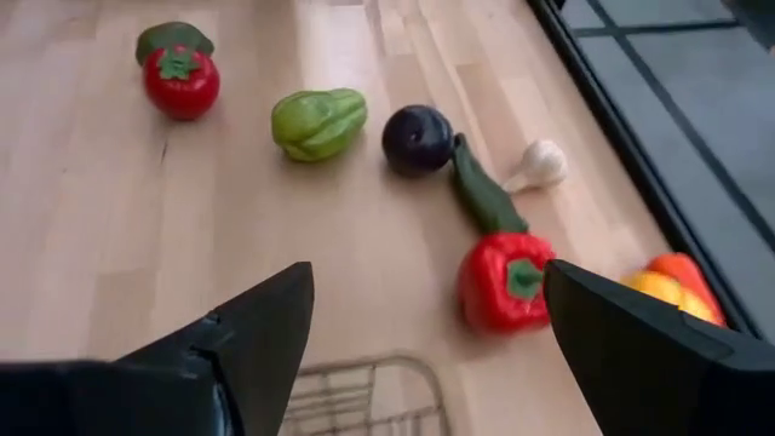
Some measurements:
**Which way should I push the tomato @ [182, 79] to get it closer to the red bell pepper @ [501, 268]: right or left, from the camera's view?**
right

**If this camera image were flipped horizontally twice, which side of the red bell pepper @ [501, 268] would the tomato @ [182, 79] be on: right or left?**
left

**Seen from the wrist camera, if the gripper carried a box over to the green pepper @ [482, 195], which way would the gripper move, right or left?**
right

